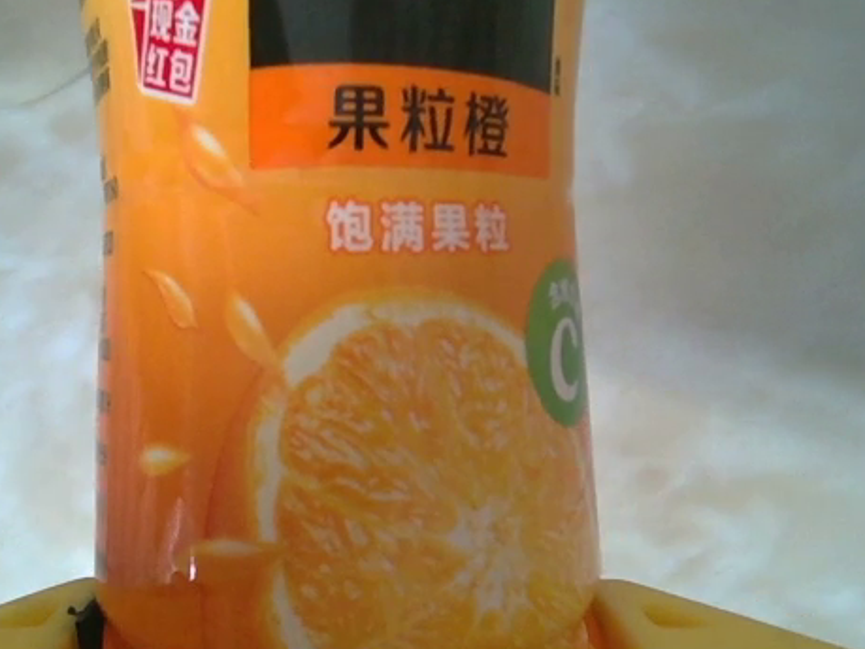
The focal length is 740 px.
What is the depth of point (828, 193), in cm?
17.8
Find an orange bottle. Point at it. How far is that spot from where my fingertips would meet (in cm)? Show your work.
Where the fingertips would meet: at (354, 618), depth ≈ 9.3 cm
Orange bottle: at (345, 517), depth ≈ 5.7 cm
Ahead = object depth - fingertip depth = 5.7 - 9.3 = -3.6 cm
Right of the fingertips ≈ -0.1 cm
Down from the fingertips ≈ -2.2 cm
Total distance = √(ahead² + right² + down²) = √((-3.6)² + (-0.1)² + (-2.2)²) = 4.2 cm
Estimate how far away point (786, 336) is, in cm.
17.9
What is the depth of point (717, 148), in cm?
19.1
